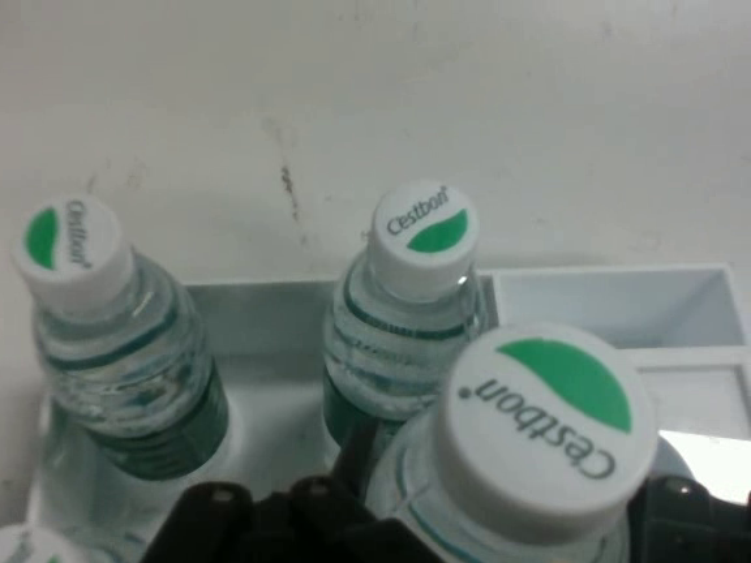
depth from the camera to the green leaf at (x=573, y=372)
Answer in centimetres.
about 13.4 centimetres
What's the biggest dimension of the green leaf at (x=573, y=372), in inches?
about 0.8 inches
